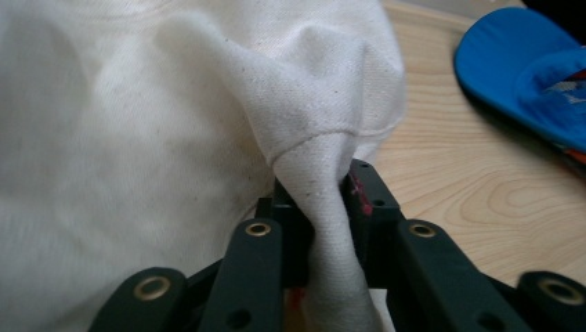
Depth of the white cap seen at (325, 208) from the viewer?

3.2 inches

Need depth of pixel (225, 183) from the camera.

4.1 inches

Depth of pixel (105, 62) from the viewer?

4.9 inches

How far apart are the white cap seen at (325, 208) and pixel (53, 71) in real space, point to point?

4.6 inches

